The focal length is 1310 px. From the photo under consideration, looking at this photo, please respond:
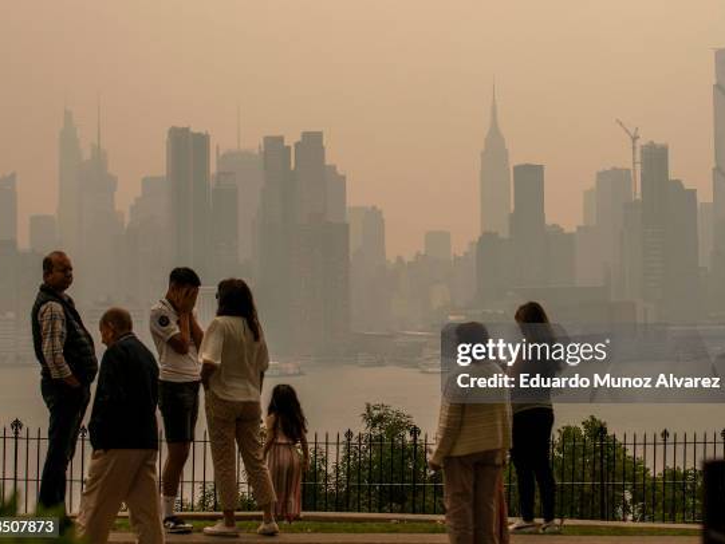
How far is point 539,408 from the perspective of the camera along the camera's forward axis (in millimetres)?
8715

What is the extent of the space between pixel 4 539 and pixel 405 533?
6.16 metres

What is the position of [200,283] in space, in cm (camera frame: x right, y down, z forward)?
(-106, 7, 857)

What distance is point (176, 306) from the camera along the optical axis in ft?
27.9

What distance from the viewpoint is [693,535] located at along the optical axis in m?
9.18

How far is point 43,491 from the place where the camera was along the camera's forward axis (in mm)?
8062

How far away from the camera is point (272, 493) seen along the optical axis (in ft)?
28.0

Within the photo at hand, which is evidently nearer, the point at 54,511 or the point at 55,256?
the point at 54,511

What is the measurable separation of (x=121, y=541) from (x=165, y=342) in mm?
1300

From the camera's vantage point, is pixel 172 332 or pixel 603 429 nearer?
pixel 172 332

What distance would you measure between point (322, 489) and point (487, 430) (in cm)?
1337

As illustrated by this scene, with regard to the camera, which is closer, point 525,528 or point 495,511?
point 495,511

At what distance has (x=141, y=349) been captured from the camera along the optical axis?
7247 mm

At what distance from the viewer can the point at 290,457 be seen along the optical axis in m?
9.34

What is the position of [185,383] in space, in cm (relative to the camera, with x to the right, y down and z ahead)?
(-115, 73, 851)

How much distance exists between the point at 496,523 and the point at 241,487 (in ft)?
76.3

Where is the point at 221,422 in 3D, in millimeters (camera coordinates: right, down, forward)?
(-909, 974, 8464)

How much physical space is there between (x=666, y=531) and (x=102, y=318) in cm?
448

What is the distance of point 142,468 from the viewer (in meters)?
7.32

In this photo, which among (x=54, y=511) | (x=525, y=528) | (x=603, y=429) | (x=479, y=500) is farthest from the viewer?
(x=603, y=429)

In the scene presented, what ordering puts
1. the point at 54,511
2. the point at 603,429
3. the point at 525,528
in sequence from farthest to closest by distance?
the point at 603,429 > the point at 525,528 > the point at 54,511

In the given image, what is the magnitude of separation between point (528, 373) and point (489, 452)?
3.51 feet

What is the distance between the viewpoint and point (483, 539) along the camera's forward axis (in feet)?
24.5
